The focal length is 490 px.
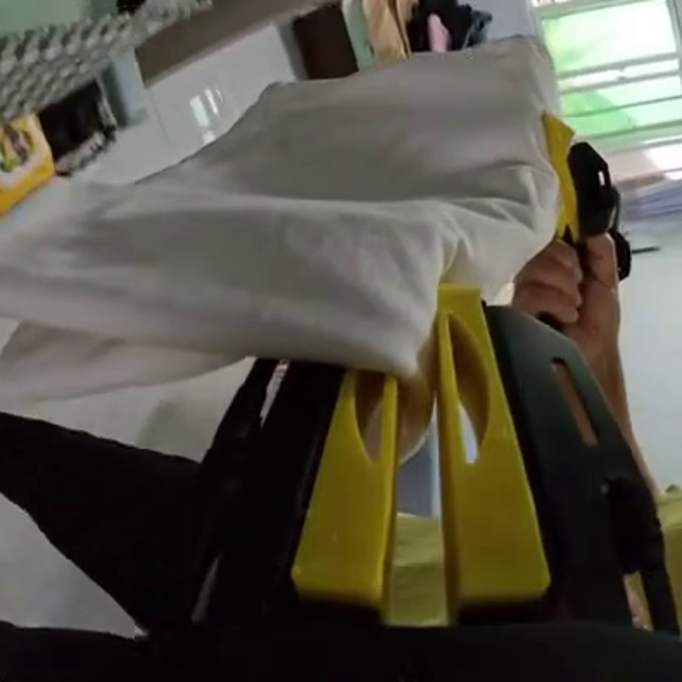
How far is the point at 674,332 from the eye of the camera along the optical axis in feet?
10.31

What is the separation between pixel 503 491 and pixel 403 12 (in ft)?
10.45

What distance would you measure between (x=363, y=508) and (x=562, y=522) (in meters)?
0.03

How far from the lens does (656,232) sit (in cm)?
443.7

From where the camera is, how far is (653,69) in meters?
4.11

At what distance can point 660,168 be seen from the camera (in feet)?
15.15

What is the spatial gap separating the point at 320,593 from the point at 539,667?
31mm

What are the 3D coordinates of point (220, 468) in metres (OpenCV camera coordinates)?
(-0.021, 0.022, 0.081)

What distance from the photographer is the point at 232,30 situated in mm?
1191

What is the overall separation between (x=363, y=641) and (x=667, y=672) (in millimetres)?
38

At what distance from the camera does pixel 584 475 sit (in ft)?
0.24

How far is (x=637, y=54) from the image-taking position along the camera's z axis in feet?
13.43

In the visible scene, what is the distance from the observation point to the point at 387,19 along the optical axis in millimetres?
2566

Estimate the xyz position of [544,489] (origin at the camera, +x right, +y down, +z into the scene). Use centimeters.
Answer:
(3.2, 2.4, 7.1)

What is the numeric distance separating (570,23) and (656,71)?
3.707ft

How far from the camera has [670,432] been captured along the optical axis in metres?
2.46

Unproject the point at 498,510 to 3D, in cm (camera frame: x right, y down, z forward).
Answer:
(2.4, 2.7, 7.1)

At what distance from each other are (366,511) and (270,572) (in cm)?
1.7
